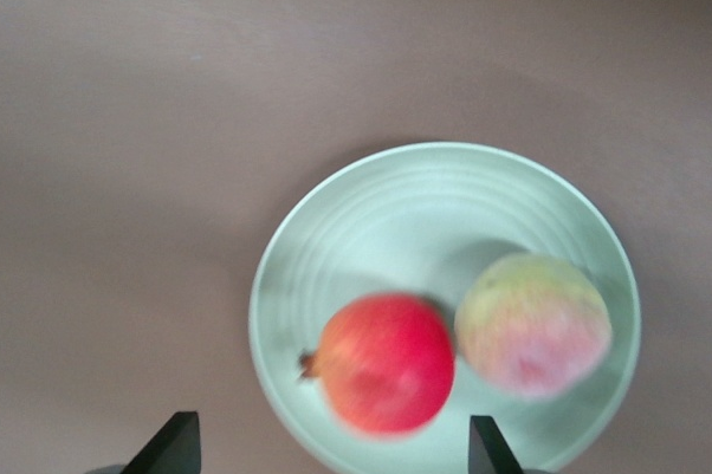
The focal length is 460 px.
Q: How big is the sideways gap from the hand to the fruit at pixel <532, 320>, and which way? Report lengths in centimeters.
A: Just about 9.0 cm right.
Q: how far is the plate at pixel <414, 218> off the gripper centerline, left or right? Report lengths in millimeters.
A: That's 39 mm right.
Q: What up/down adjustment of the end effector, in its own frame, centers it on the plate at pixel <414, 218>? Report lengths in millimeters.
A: The gripper should go 71 mm up.
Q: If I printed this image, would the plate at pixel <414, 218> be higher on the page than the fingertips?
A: Yes.
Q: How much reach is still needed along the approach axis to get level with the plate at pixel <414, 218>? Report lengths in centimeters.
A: About 11.5 cm.
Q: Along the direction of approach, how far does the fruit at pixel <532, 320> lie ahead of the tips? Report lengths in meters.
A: Approx. 0.056 m.
